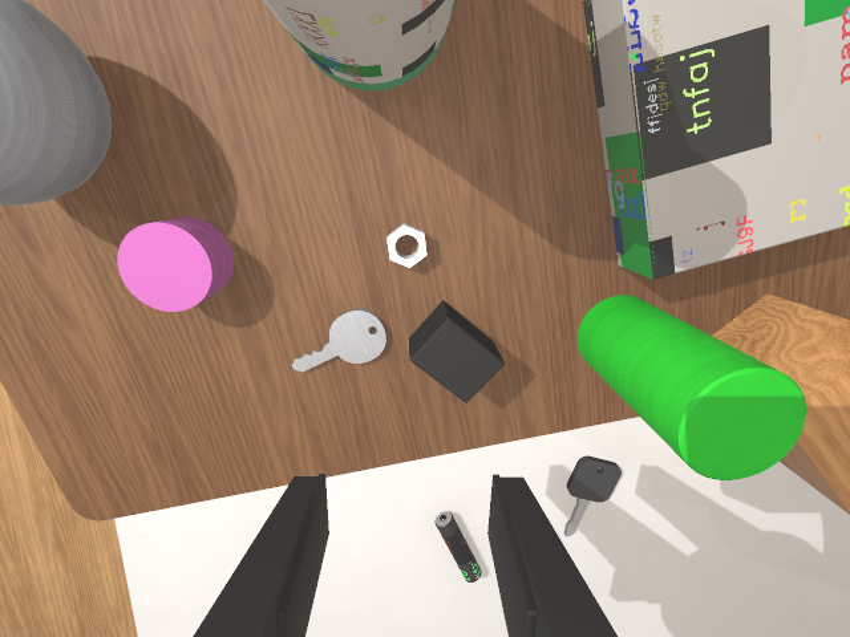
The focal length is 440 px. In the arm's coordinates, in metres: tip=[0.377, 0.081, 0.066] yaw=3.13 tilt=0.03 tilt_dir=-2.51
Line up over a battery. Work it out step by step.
Battery: at (458, 546)
Spot straight below the gripper: (406, 332)
Gap right in the picture ≈ 0.028 m
Gap up in the picture ≈ -0.120 m
Picture right, in the arm's axes = (cos(yaw), sin(yaw)) = (cos(3.13), sin(3.13)) = (-1.000, 0.012)
Picture up, in the arm's axes = (-sin(yaw), cos(yaw)) = (-0.012, -1.000)
Move = gap right × picture right + gap up × picture up = 0.028 × (-1.000, 0.012) + (-0.120) × (-0.012, -1.000) = (-0.027, 0.120) m
Goal = tip + move = (0.377, 0.081) + (-0.027, 0.120) = (0.350, 0.201) m
Distance to move = √((-0.027)² + 0.120²) = 0.123 m
Already lined up (within 0.02 m)? 0.123 ≥ 0.02, so no
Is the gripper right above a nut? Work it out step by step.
Nut: at (412, 258)
Spot straight below the gripper: (406, 332)
Gap right in the picture ≈ 0.002 m
Gap up in the picture ≈ 0.037 m
Picture right, in the arm's axes = (cos(yaw), sin(yaw)) = (cos(3.13), sin(3.13)) = (-1.000, 0.012)
Picture up, in the arm's axes = (-sin(yaw), cos(yaw)) = (-0.012, -1.000)
Move = gap right × picture right + gap up × picture up = 0.002 × (-1.000, 0.012) + 0.037 × (-0.012, -1.000) = (-0.002, -0.037) m
Goal = tip + move = (0.377, 0.081) + (-0.002, -0.037) = (0.375, 0.044) m
Distance to move = √((-0.002)² + (-0.037)²) = 0.037 m
Lined up (within 0.02 m)? 0.037 ≥ 0.02, so no
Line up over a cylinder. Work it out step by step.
Cylinder: at (693, 388)
Spot straight below the gripper: (406, 332)
Gap right in the picture ≈ 0.086 m
Gap up in the picture ≈ 0.012 m (measured parallel to the ground, though from here the point appears below the landing spot)
Picture right, in the arm's axes = (cos(yaw), sin(yaw)) = (cos(3.13), sin(3.13)) = (-1.000, 0.012)
Picture up, in the arm's axes = (-sin(yaw), cos(yaw)) = (-0.012, -1.000)
Move = gap right × picture right + gap up × picture up = 0.086 × (-1.000, 0.012) + 0.012 × (-0.012, -1.000) = (-0.086, -0.011) m
Goal = tip + move = (0.377, 0.081) + (-0.086, -0.011) = (0.291, 0.070) m
Distance to move = √((-0.086)² + (-0.011)²) = 0.087 m
Already lined up (within 0.02 m)? 0.087 ≥ 0.02, so no
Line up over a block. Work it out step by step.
Block: at (454, 352)
Spot straight below the gripper: (406, 332)
Gap right in the picture ≈ 0.019 m
Gap up in the picture ≈ 0.002 m
Picture right, in the arm's axes = (cos(yaw), sin(yaw)) = (cos(3.13), sin(3.13)) = (-1.000, 0.012)
Picture up, in the arm's axes = (-sin(yaw), cos(yaw)) = (-0.012, -1.000)
Move = gap right × picture right + gap up × picture up = 0.019 × (-1.000, 0.012) + 0.002 × (-0.012, -1.000) = (-0.019, -0.002) m
Goal = tip + move = (0.377, 0.081) + (-0.019, -0.002) = (0.358, 0.079) m
Distance to move = √((-0.019)² + (-0.002)²) = 0.019 m
Already lined up (within 0.02 m)? 0.019 < 0.02, so yes
